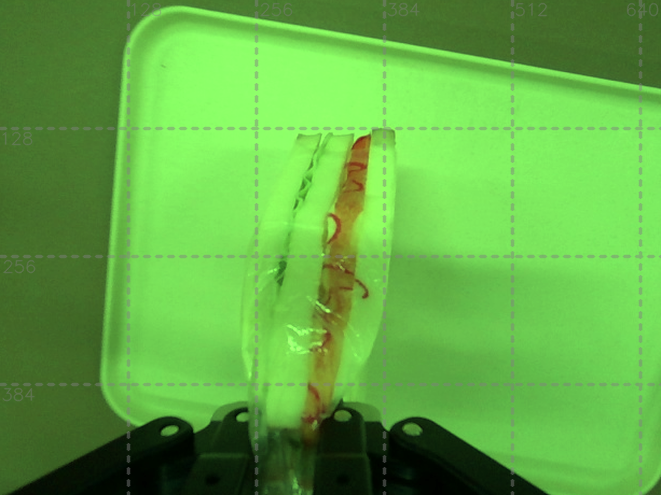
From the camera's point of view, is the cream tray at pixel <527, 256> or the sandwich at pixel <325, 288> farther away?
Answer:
The cream tray is the farther one.
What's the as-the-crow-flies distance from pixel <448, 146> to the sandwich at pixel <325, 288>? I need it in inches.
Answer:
About 6.3 inches.
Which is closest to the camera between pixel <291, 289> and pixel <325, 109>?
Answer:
The closer one is pixel <291, 289>.
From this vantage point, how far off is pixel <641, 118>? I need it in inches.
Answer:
It's 9.8 inches away.
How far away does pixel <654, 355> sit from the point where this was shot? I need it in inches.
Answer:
Around 10.7 inches.
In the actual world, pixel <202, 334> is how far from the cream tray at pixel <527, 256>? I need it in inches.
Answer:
Roughly 8.6 inches.
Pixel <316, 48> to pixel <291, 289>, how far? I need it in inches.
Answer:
That's roughly 6.9 inches.
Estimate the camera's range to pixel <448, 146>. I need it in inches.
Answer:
Pixel <448, 146> sits about 10.1 inches away.
